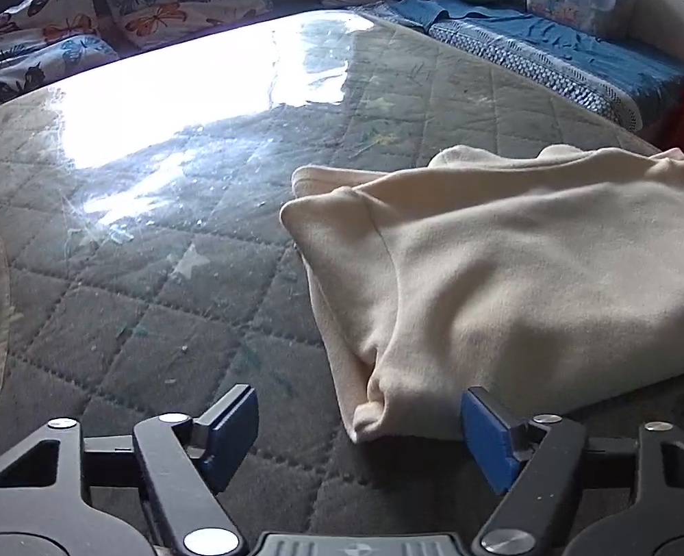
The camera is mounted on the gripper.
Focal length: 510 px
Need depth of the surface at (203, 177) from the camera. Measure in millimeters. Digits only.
305
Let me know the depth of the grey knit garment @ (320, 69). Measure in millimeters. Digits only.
No grey knit garment in this image
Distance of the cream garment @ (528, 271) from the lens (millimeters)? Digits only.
222
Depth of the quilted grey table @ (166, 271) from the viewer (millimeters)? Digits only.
240
